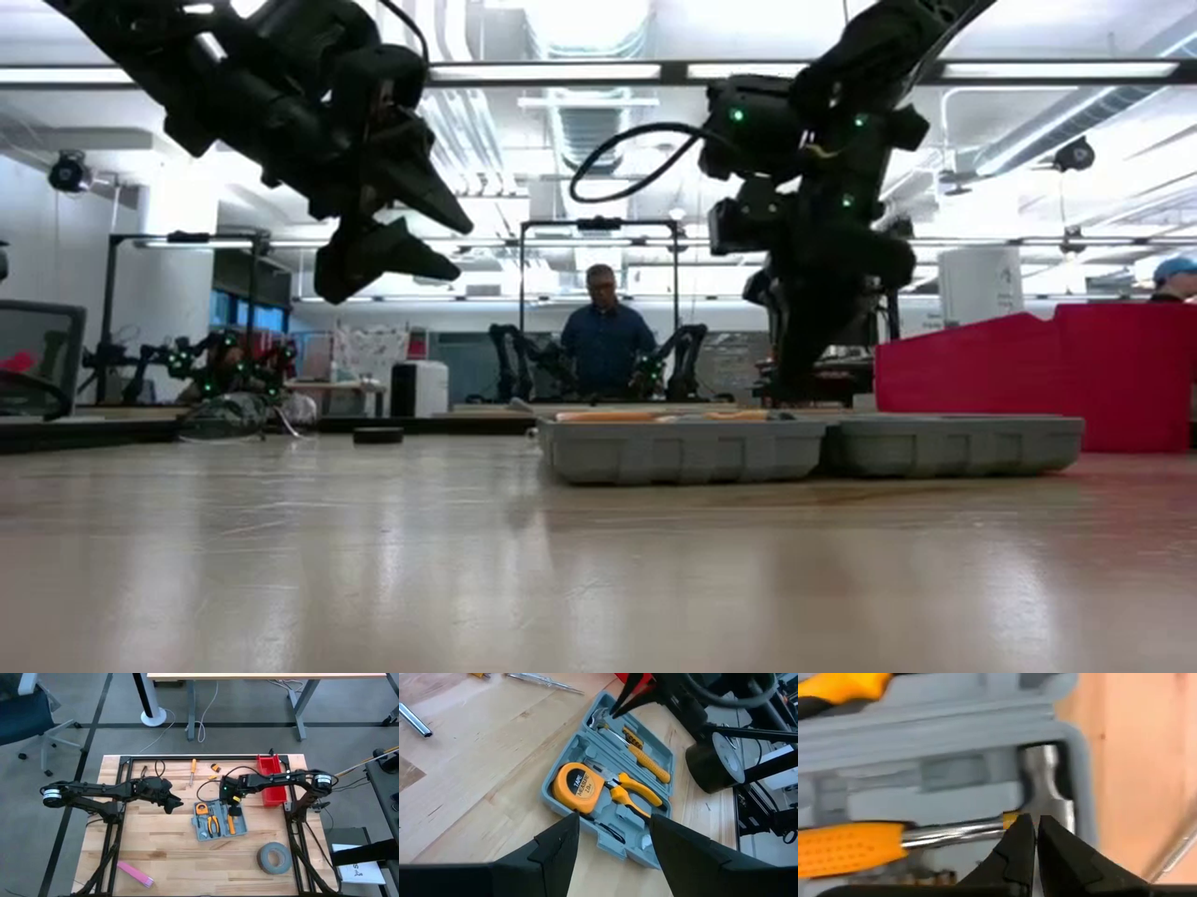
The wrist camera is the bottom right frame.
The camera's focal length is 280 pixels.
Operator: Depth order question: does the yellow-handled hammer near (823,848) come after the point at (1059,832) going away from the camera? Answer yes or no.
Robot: yes
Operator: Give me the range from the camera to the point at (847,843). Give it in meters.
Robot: 0.126
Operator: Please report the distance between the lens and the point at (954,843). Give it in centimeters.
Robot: 12.7
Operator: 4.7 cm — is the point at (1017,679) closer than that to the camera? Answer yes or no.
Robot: no
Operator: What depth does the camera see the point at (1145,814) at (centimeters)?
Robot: 15.0
